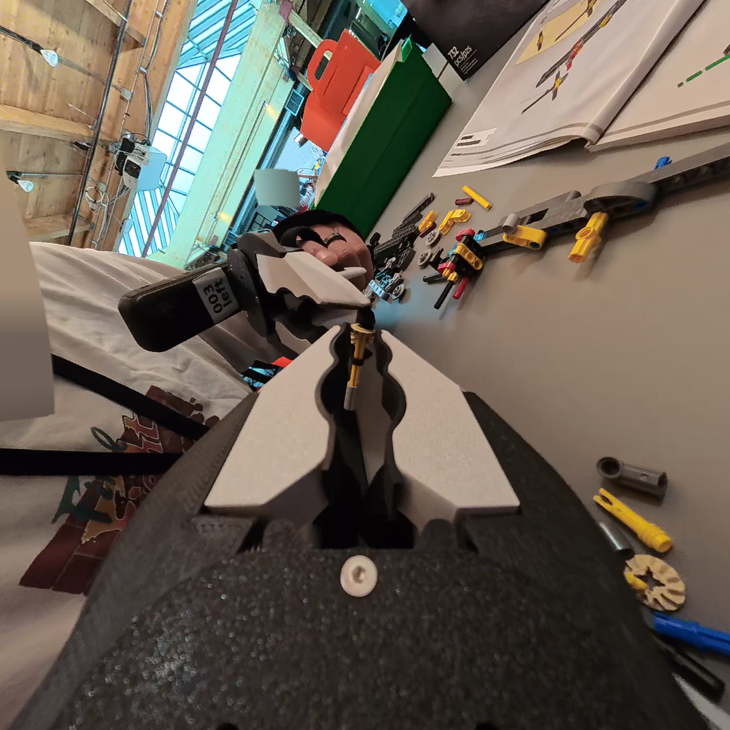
(1) Say which is nearer to the lens: the green box at (x=387, y=138) or the spot at (x=705, y=629). Reply in plain English.
Solution: Of the green box at (x=387, y=138) and the spot at (x=705, y=629), the camera is closer to the spot at (x=705, y=629).
(2) What is the distance between the camera and the open instruction booklet at (x=592, y=99)? Reply in plain English.
Solution: Relative to the camera, the open instruction booklet at (x=592, y=99) sits at a depth of 18.2 cm.
(3) Let me know the depth of the spot at (x=434, y=424). Reply in plain English.
Solution: The camera's distance to the spot at (x=434, y=424) comes out to 8.4 cm.
(4) Distance of the spot at (x=613, y=115) from the lens? Reply in plain English.
Solution: The spot at (x=613, y=115) is at a depth of 16.9 cm.
(5) Which of the spot at (x=336, y=117) and the spot at (x=241, y=52) is the camera farther from? Reply in plain English.
Solution: Out of the spot at (x=336, y=117) and the spot at (x=241, y=52), the one further from the camera is the spot at (x=241, y=52).
(6) Please compare the spot at (x=326, y=407) and the spot at (x=352, y=65) and say which is nearer to the camera. Reply in plain English.
Solution: From the camera's viewpoint, the closer of the spot at (x=326, y=407) and the spot at (x=352, y=65) is the spot at (x=326, y=407).
(7) What's the 3D distance the spot at (x=241, y=52) to the open instruction booklet at (x=592, y=99)? Reply in plain English.
Solution: Going straight from the spot at (x=241, y=52) to the open instruction booklet at (x=592, y=99) covers 718.2 cm.
